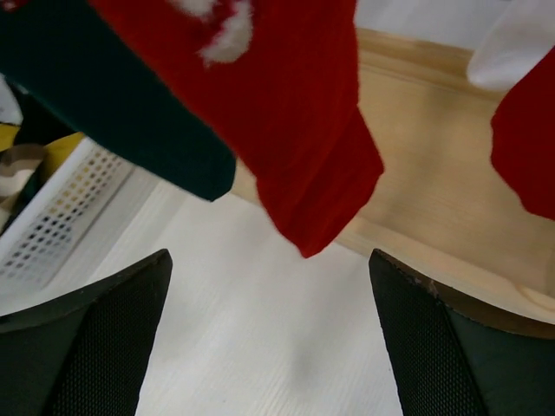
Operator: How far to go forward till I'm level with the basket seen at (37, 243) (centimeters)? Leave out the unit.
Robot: 11.4
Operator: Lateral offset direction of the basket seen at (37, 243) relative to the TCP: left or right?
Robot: left
